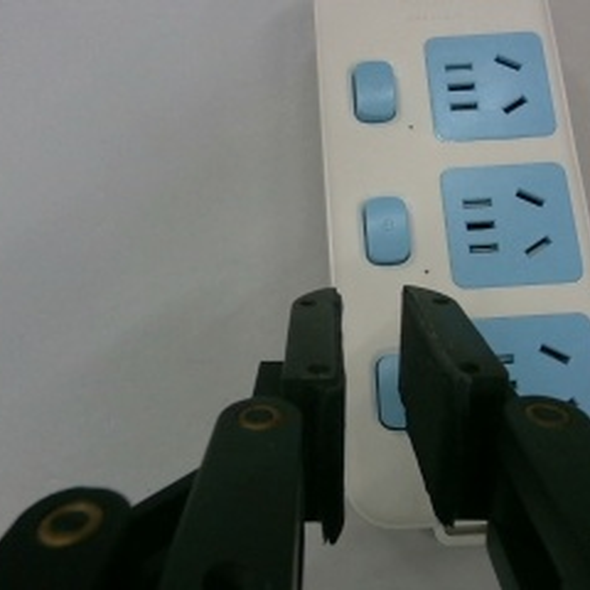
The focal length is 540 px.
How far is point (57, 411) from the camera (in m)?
0.163
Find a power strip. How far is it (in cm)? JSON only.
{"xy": [458, 220], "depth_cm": 14.4}
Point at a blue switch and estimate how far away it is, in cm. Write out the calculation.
Position in the image: (387, 222)
Edges: (387, 197), (387, 264)
Apparent span = 264 - 197 = 67 px
Physical span: about 1.8 cm
Depth = focal length * physical span / apparent span = 540 * 1.8 / 67 = 14.5 cm
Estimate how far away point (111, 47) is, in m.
0.193
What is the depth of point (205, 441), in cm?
16.0
